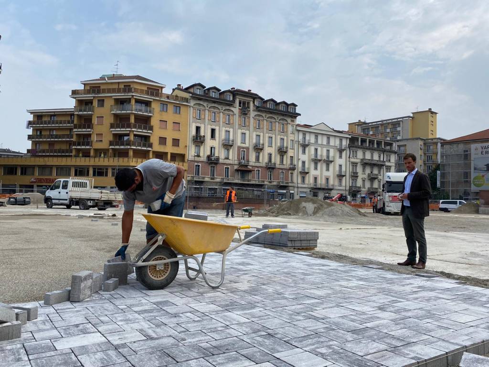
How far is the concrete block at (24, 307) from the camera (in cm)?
323.4
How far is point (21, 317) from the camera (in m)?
3.06
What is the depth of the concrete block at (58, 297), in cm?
377.1
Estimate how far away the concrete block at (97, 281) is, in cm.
423.0
